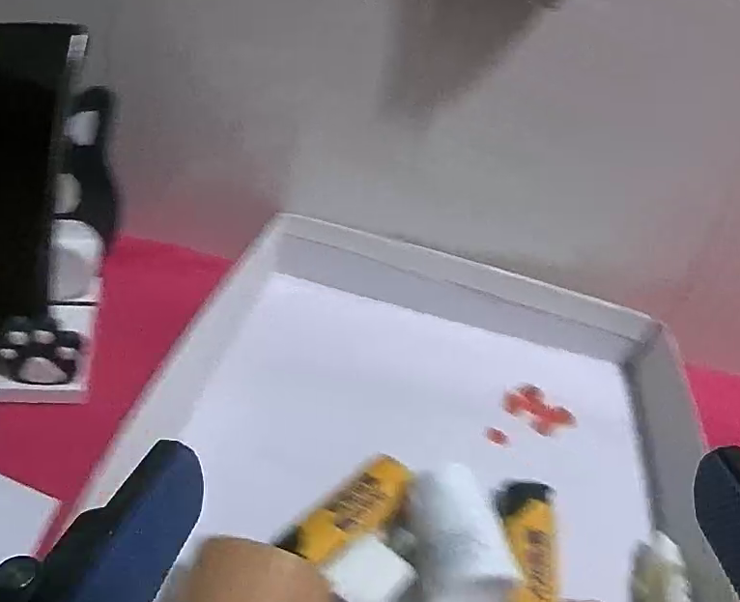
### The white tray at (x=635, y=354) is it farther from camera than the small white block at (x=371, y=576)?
Yes

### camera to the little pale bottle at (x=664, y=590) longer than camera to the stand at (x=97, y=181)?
No

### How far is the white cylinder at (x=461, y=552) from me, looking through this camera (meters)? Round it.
0.20 meters

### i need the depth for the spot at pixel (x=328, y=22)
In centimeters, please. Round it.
29 centimeters

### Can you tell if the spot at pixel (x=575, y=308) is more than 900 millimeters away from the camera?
No

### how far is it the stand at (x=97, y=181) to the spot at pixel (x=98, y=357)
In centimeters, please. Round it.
9 centimeters

